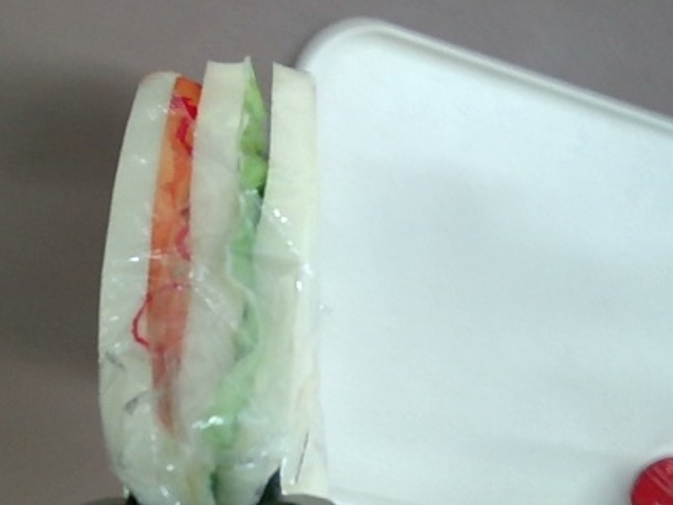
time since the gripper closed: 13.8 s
**Quick one: the surface at [383, 5] nearer the lens than the sandwich @ [205, 355]? Answer yes or no.**
no

**Of the surface at [344, 444] and the surface at [224, 234], which is a longer way from the camera?**
My answer is the surface at [344, 444].

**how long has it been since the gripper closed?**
13.8 s

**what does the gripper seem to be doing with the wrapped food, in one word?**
holding

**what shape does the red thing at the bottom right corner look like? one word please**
round

**Any idea how far the surface at [68, 273] is from the sandwich @ [205, 355]?**
23.7 centimetres

**In this picture, how far from the camera is the surface at [4, 312]?**
Somewhere near 33.5 centimetres.

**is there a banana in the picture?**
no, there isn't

